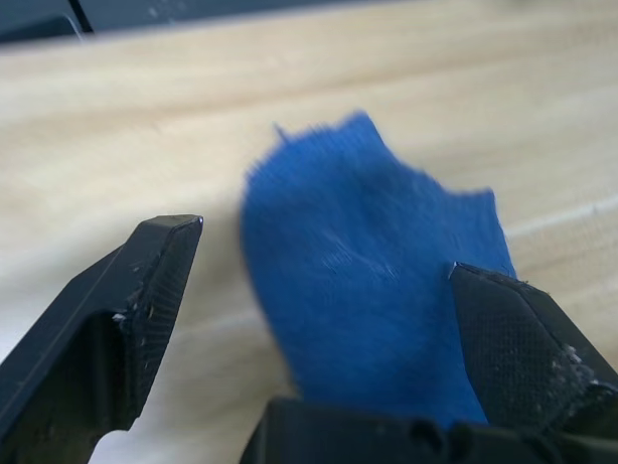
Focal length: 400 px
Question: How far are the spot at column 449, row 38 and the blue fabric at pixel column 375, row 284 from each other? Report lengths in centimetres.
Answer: 11.0 centimetres.

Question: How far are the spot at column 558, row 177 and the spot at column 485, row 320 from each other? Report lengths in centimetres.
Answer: 8.7 centimetres.

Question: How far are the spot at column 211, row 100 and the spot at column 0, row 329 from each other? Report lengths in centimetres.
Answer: 9.6 centimetres.

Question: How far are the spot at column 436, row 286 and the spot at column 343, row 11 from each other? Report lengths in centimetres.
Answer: 11.3 centimetres.

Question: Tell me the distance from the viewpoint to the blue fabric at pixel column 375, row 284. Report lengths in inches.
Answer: 4.4 inches.

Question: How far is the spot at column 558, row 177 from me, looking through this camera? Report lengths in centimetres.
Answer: 14.5 centimetres.

